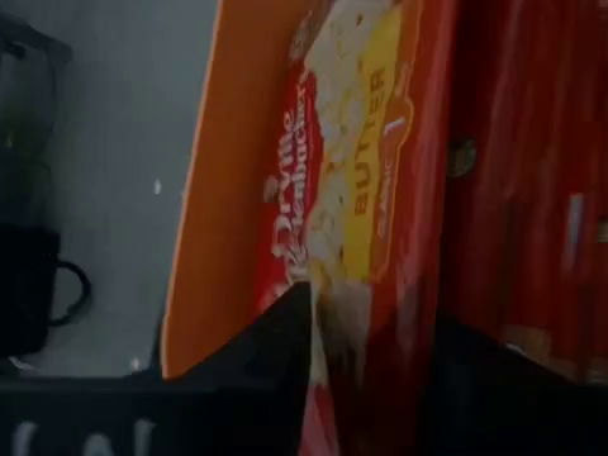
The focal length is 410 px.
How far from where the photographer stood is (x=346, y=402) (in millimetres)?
89

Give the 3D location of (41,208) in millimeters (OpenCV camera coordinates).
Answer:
(-1401, -104, 2217)

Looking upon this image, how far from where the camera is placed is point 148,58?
181.5 centimetres

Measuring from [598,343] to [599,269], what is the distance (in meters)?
0.03

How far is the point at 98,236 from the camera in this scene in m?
1.91

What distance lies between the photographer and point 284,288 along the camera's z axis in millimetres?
122

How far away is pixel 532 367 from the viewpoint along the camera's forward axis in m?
0.06

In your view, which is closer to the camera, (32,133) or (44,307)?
(44,307)

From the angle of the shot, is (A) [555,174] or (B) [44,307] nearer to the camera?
(A) [555,174]

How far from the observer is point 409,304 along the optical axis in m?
0.08

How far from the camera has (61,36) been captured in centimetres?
224.1

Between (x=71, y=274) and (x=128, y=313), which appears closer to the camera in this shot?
(x=128, y=313)

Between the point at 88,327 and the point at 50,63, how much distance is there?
4.834ft

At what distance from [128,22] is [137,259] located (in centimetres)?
110.3

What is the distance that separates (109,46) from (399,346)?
7.583 feet

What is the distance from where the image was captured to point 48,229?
2158 mm

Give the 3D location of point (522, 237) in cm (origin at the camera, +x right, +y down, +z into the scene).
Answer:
(6.4, 0.3, 11.8)
